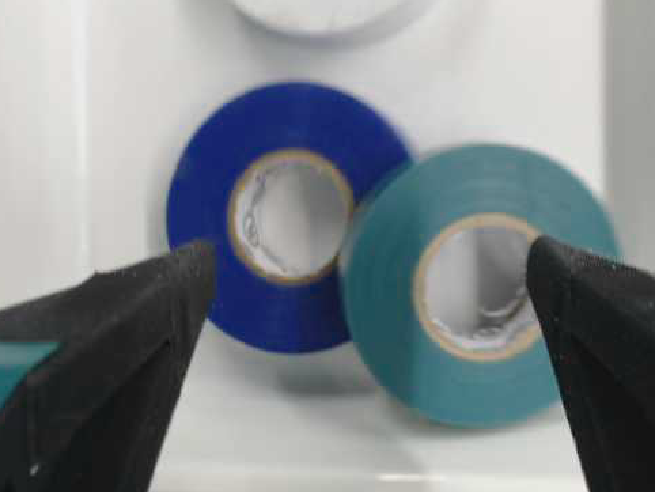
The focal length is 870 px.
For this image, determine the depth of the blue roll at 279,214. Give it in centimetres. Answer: 24.7 centimetres
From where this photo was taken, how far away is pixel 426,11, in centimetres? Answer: 24.3 centimetres
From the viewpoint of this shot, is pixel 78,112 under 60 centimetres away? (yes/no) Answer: Yes
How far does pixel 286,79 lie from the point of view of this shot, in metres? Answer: 0.253 metres
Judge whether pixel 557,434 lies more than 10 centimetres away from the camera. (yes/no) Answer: Yes
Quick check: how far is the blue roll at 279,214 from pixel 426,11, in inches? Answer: 2.8 inches
